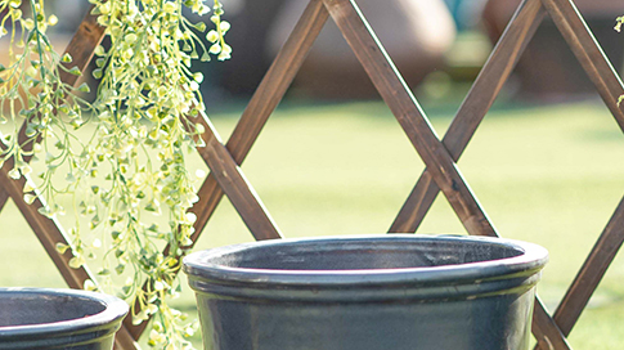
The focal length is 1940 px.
what is distance of the diagonal wooden slat at (363,45) to the camera
(in metres)
Answer:
2.22 metres.
Depth of the pot rim at (363,276) from the viewer (metres)?
Answer:
1.87 metres.
How long would the pot rim at (363,276) be if I held it up to a ruler (metres)?
Answer:
0.35 metres.
